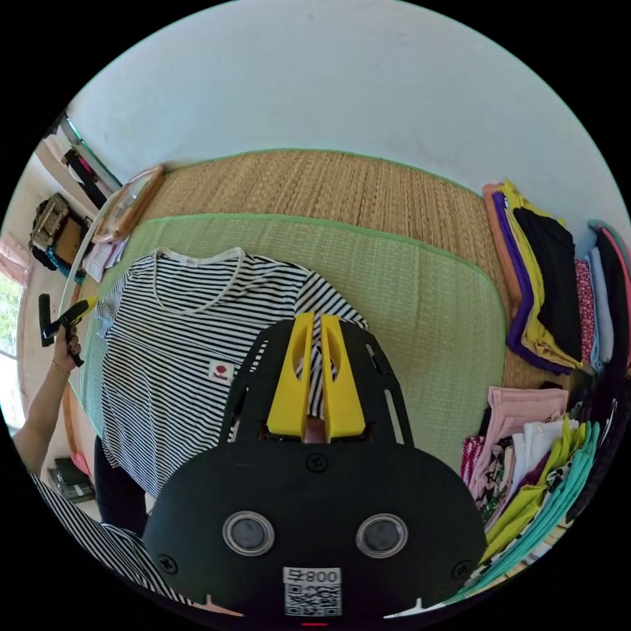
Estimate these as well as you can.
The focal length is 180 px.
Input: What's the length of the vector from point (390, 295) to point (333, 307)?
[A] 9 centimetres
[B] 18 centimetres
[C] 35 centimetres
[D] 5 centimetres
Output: [A] 9 centimetres
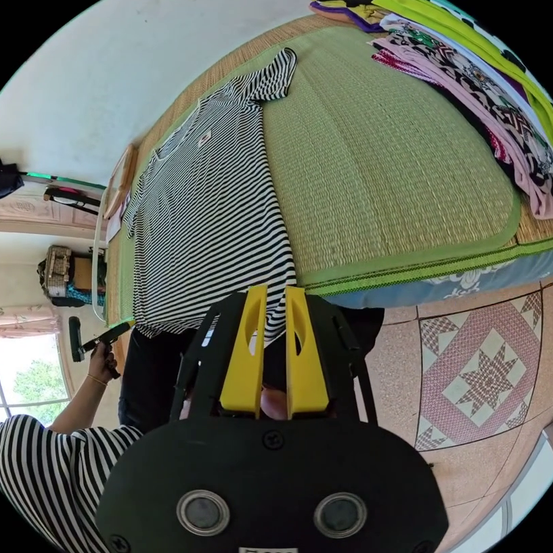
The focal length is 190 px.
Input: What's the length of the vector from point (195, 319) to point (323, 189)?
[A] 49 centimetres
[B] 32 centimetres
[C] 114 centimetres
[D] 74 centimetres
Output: [B] 32 centimetres
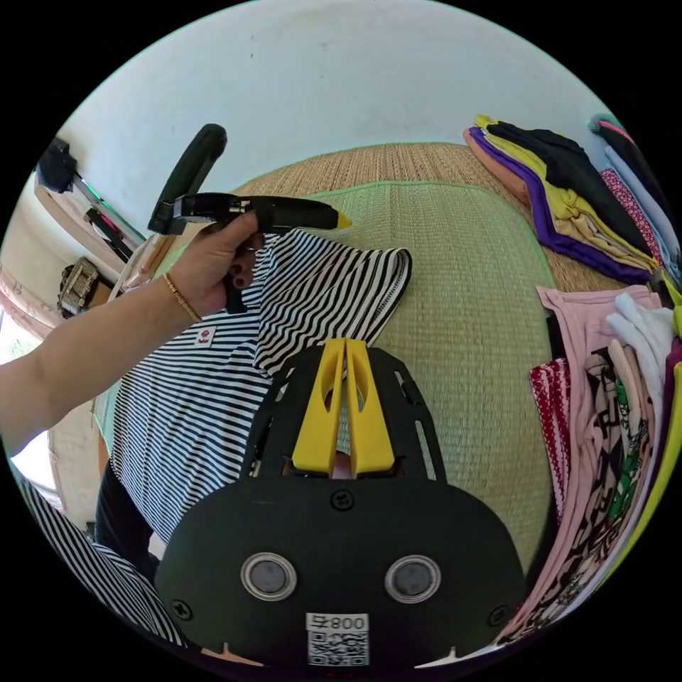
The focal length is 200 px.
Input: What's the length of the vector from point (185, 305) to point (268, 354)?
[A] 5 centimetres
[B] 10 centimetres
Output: [B] 10 centimetres
